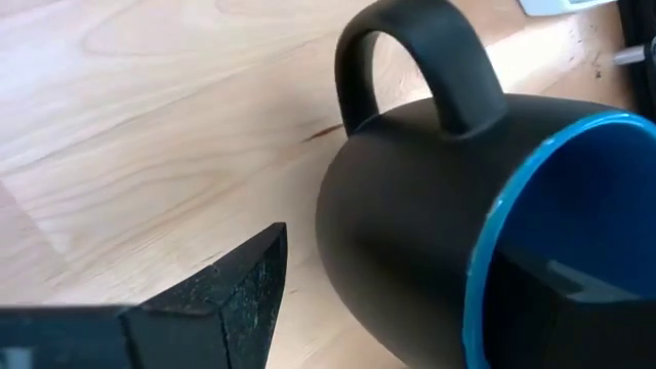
Operator: the point at <306, 273> further than 10 inches from cam
Reply YES or NO.
Robot: NO
Operator: camera to the point at <337, 245> distance pls
In inches, please.
Robot: 4.1 inches.
Operator: Along the viewing direction, how far away is the point at <75, 169>? In inches, please.
Robot: Somewhere near 4.8 inches.
Operator: Kindly provide the distance between the point at <337, 245> and the point at <301, 261>. In inches, please.
Robot: Best guess: 2.5 inches.
Operator: Tell me the distance between the camera and the point at <511, 326>. In inches, please.
Robot: Approximately 2.8 inches.
Operator: Let me know the depth of the point at <556, 175>. In inches, please.
Robot: Approximately 4.6 inches.
Operator: please estimate depth for the point at <108, 167>
In inches, please.
Robot: Maybe 4.9 inches.
